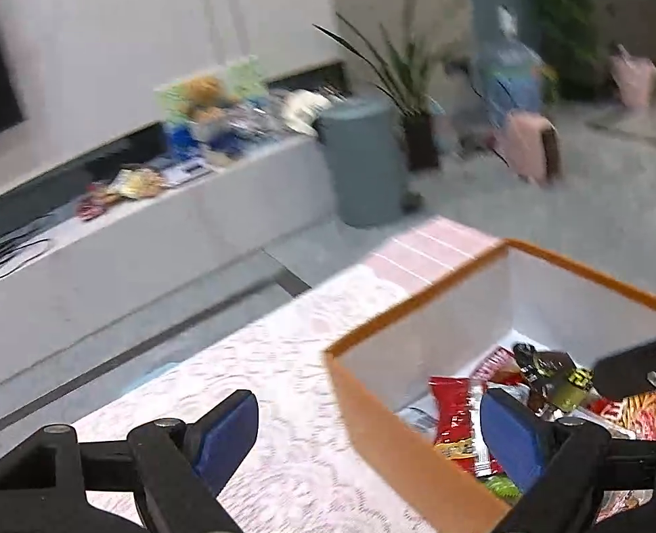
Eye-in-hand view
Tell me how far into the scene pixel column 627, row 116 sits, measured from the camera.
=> 201.6 centimeters.
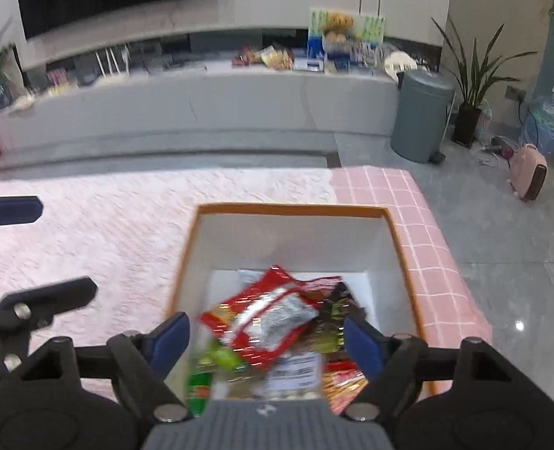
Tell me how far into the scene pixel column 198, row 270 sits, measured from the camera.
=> 33.3 centimeters.
